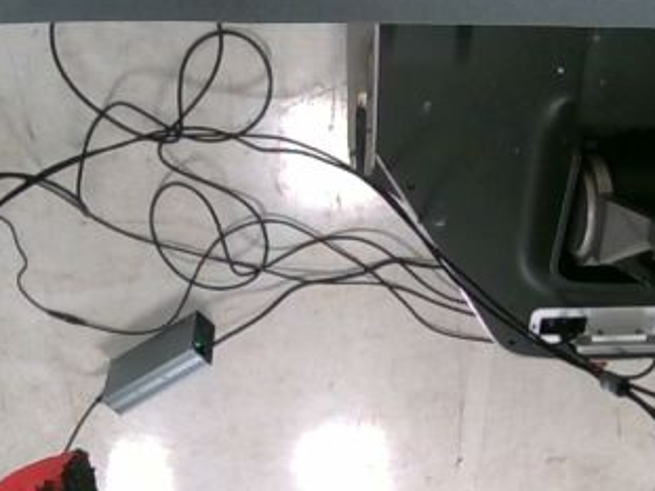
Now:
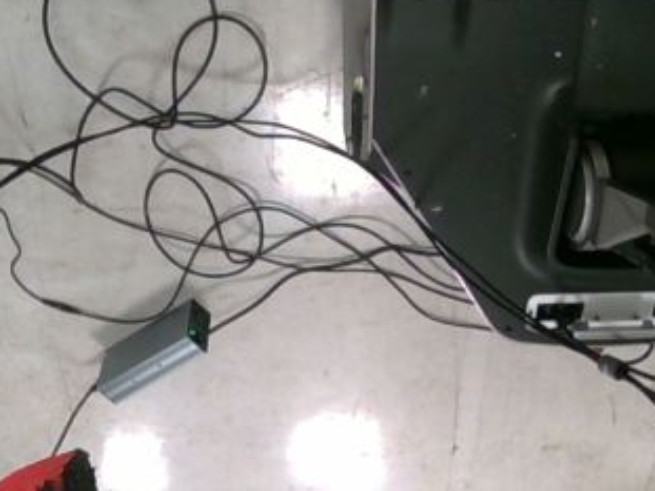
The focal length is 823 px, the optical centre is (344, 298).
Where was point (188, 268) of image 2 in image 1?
[193, 280]
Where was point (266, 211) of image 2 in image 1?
[271, 224]
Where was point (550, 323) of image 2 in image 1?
[553, 338]
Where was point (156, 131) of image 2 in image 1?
[162, 145]
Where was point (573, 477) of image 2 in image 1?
[578, 490]
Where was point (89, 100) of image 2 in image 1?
[95, 114]
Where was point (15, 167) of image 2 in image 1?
[22, 180]
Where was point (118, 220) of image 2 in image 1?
[124, 232]
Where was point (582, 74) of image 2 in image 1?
[585, 90]
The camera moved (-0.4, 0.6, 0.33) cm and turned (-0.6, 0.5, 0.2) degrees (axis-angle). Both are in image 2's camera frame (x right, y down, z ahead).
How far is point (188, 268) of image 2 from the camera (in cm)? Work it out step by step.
Match in image 1: (193, 280)
Lens distortion: small
Corrected for the turn = (193, 280) rotated by (0.6, -0.5, -0.2) degrees = (185, 272)
Disparity in y = 272 − 268 = 4 px, too small to triangulate
Estimated depth ≈ 138.7 cm
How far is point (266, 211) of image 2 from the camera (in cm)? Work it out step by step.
Match in image 1: (271, 224)
Lens distortion: small
Corrected for the turn = (271, 224) rotated by (0.6, -0.5, -0.2) degrees = (263, 216)
Disparity in y = 216 − 211 = 5 px, too small to triangulate
Estimated depth ≈ 132.4 cm
